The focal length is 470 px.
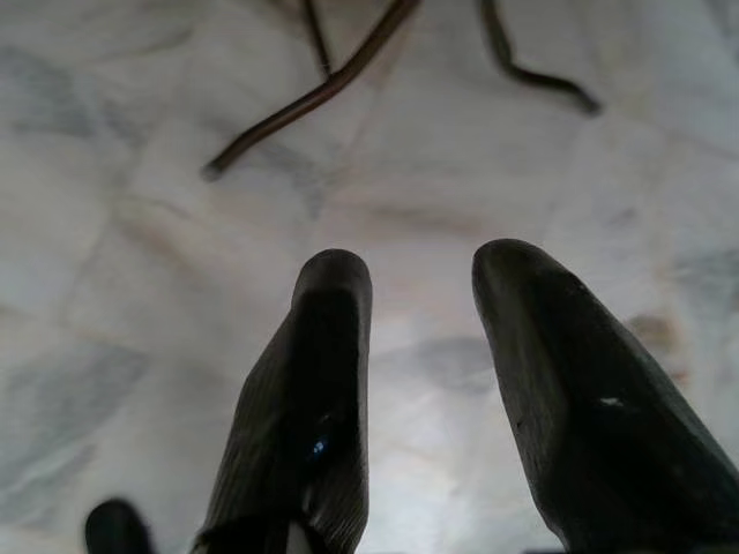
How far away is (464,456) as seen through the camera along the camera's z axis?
65.8cm

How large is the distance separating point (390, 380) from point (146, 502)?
0.364 meters

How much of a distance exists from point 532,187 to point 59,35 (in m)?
0.864

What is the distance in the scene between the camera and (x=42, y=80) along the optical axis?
0.802m

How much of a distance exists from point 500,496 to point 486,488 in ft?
0.071

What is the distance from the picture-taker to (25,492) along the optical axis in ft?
2.009

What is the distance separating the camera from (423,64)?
84.5cm

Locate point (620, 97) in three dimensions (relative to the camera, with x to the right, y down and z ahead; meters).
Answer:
(0.448, -0.310, 0.838)

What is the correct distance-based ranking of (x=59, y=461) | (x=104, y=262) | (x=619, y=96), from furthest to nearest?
(x=619, y=96), (x=104, y=262), (x=59, y=461)

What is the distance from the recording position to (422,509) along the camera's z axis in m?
0.630

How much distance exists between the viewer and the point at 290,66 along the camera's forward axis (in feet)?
2.689

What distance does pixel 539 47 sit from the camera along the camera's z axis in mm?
842

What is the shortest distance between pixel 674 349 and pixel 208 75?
91.2cm

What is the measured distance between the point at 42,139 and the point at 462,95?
0.723 m

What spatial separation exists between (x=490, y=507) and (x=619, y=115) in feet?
2.252

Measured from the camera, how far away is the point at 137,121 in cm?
79.4

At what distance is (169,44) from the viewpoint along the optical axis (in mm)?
821

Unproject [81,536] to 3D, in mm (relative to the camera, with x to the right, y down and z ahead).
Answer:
(-370, 340, 602)

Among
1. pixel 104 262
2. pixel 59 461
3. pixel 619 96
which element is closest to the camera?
pixel 59 461

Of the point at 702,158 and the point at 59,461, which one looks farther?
the point at 702,158

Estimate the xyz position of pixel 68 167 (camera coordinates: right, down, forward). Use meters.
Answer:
(-0.503, -0.172, 0.781)

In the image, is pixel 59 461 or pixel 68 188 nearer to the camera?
pixel 59 461

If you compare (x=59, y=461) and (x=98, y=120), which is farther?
(x=98, y=120)
